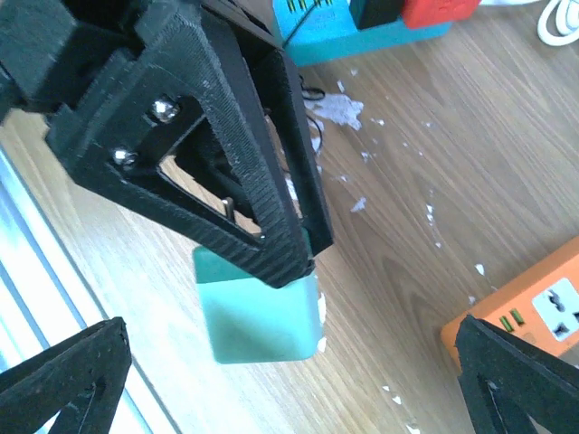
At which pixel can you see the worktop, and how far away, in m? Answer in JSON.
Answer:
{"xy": [435, 163], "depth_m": 0.299}

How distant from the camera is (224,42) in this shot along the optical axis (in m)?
0.09

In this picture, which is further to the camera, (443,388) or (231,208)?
(443,388)

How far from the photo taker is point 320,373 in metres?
0.27

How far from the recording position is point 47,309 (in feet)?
0.87

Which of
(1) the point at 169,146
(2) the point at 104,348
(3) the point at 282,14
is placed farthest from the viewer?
(3) the point at 282,14

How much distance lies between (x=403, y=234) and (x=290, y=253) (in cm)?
20.1

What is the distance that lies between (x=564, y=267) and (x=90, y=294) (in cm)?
35.4

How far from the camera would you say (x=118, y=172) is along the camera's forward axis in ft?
0.35

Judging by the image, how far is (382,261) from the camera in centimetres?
28.2

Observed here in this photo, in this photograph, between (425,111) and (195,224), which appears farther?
(425,111)

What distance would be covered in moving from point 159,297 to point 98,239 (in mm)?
68

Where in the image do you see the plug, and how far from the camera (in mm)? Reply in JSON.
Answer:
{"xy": [258, 316], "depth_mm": 123}

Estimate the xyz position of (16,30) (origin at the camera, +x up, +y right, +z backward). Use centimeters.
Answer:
(4.7, -6.8, -8.8)

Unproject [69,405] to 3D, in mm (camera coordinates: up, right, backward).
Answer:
(-43, -51, -81)

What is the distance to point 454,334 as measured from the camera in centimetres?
25.5

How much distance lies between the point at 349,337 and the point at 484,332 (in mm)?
200

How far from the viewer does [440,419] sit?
0.26 metres

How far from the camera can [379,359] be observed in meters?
0.27
